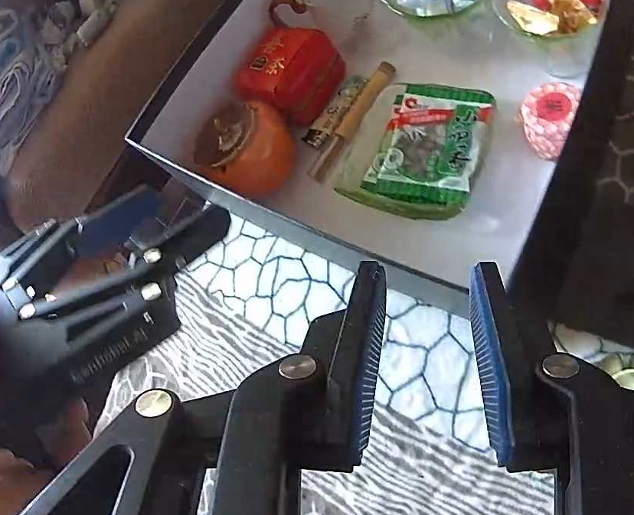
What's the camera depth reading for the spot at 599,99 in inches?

8.2in

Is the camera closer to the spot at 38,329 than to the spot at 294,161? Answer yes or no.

Yes

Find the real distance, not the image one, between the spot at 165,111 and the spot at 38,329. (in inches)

11.3in

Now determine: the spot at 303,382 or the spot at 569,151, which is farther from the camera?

The spot at 569,151

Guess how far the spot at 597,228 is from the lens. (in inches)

10.4in

